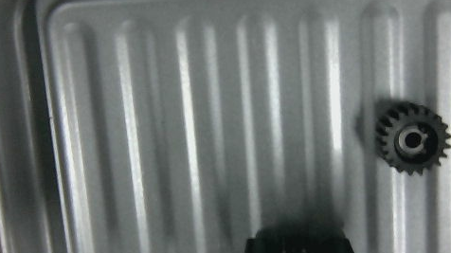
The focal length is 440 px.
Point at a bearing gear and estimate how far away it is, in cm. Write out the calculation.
Position in the image: (411, 132)
Opposite edges: (381, 117), (439, 157)
Span in the image = √((439 - 381)² + (157 - 117)²) = 70 px
Real span ≈ 2.2 cm
Depth = focal length · real span / span in the image = 440 · 2.2 / 70 = 13.8 cm
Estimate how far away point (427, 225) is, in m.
0.151
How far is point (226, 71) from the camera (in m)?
0.148
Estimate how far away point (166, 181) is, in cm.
15.6
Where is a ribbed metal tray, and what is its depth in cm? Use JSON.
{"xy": [186, 79], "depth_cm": 15.0}
